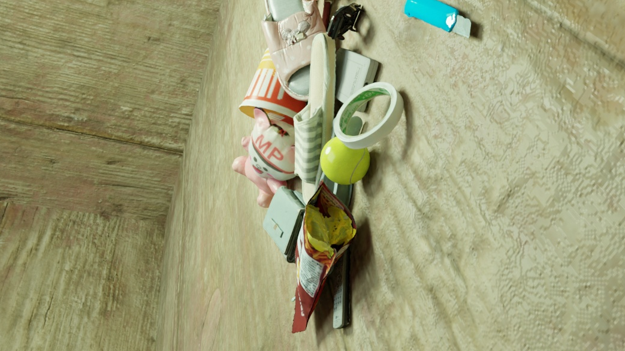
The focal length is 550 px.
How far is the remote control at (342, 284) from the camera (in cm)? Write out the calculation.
Edge pixels: (343, 253), (342, 328)
Physical span across the line of sight ≈ 9.9 cm
Span in the image = √((343 - 342)² + (328 - 253)²) = 75 px
Depth = focal length · physical span / span in the image = 550 · 9.9 / 75 = 72.6 cm
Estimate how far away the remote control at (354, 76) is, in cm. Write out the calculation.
Edge pixels: (342, 48), (342, 104)
Physical span across the line of sight ≈ 8.3 cm
Span in the image = 104 - 48 = 56 px
Depth = focal length · physical span / span in the image = 550 · 8.3 / 56 = 81.5 cm
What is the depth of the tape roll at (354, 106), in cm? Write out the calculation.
Edge pixels: (340, 140), (397, 91)
Physical span across the line of sight ≈ 9.3 cm
Span in the image = √((397 - 340)² + (140 - 91)²) = 75 px
Depth = focal length · physical span / span in the image = 550 · 9.3 / 75 = 68.2 cm
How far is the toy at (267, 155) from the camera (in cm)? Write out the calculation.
Edge pixels: (262, 109), (262, 207)
Physical span across the line of sight ≈ 18.3 cm
Span in the image = 207 - 109 = 98 px
Depth = focal length · physical span / span in the image = 550 · 18.3 / 98 = 102.7 cm
